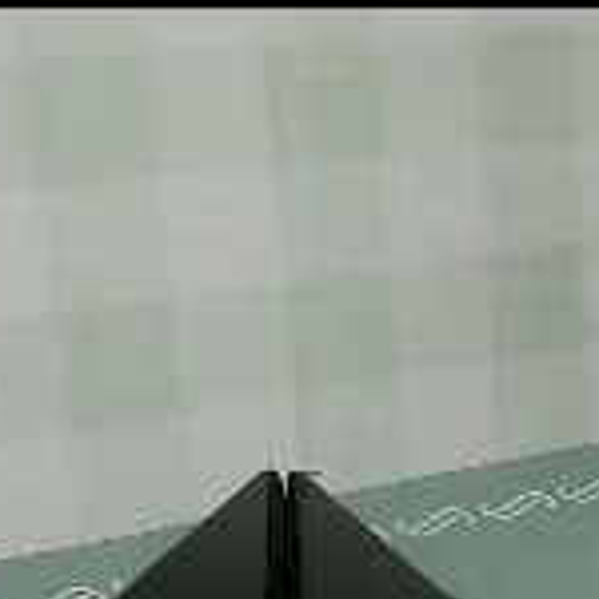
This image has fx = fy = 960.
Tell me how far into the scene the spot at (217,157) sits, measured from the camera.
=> It's 323 mm away.
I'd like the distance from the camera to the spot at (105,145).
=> Somewhere near 311 mm.
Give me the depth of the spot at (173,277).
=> The camera is 321 mm from the spot at (173,277).
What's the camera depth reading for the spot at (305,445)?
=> Maybe 340 mm.
